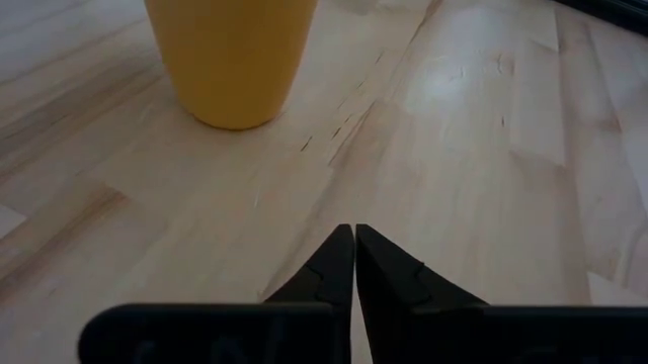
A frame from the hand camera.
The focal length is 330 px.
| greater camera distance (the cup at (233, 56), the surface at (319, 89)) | The surface at (319, 89) |
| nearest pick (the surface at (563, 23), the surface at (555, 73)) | The surface at (555, 73) |
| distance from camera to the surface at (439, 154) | 0.200 m |
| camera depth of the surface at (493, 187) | 0.192 m |
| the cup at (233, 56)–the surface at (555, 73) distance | 0.309 m |
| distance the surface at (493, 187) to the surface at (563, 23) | 0.335 m |
